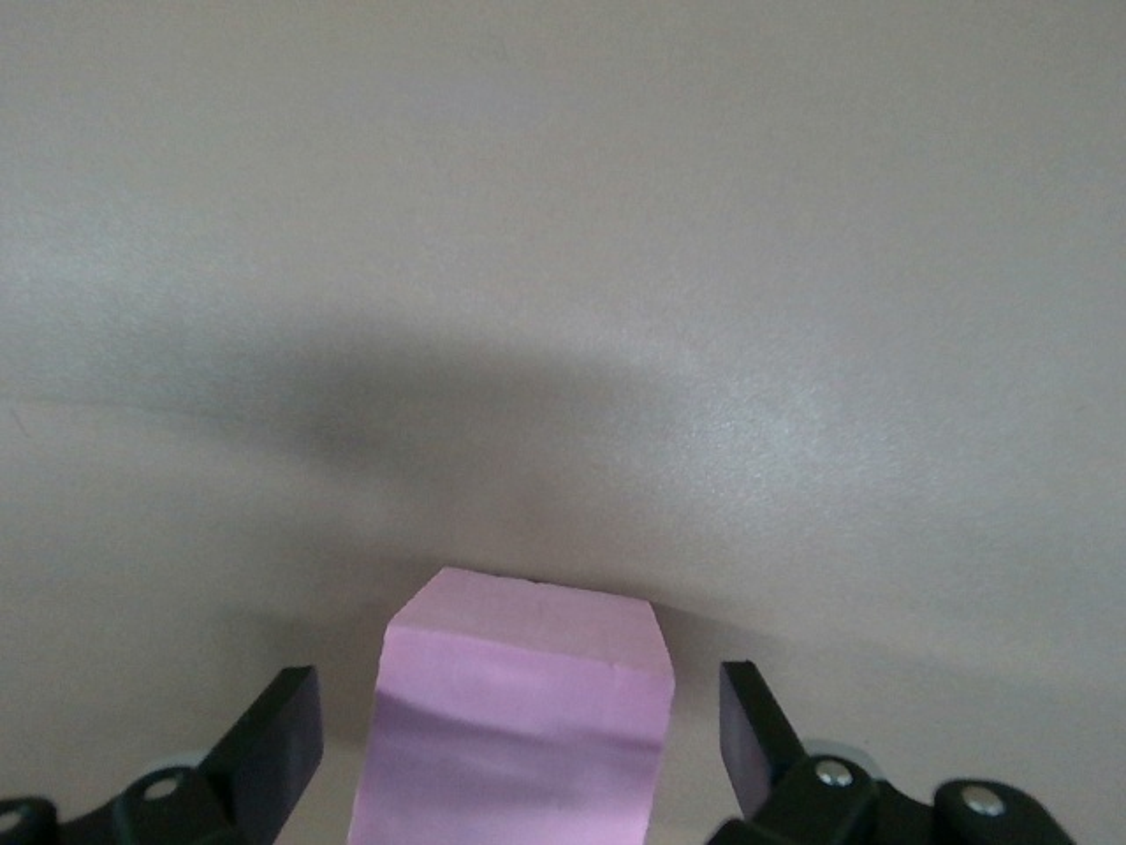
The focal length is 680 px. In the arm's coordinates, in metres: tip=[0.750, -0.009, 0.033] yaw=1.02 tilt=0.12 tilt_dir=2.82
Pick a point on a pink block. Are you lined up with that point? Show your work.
Pink block: at (514, 727)
Spot straight below the gripper: (522, 673)
Error right in the picture ≈ 0.000 m
Error up in the picture ≈ -0.005 m
Picture right, in the arm's axes = (cos(yaw), sin(yaw)) = (cos(1.02), sin(1.02)) = (0.523, 0.852)
Picture up, in the arm's axes = (-sin(yaw), cos(yaw)) = (-0.852, 0.523)
Move = error right × picture right + error up × picture up = 0.000 × (0.523, 0.852) + (-0.005) × (-0.852, 0.523) = (0.004, -0.003) m
Target = tip + move = (0.750, -0.009) + (0.004, -0.003) = (0.754, -0.012) m
Distance to move = √(0.004² + (-0.003)²) = 0.005 m
Lined up (within 0.02 m)? 0.005 < 0.02, so yes
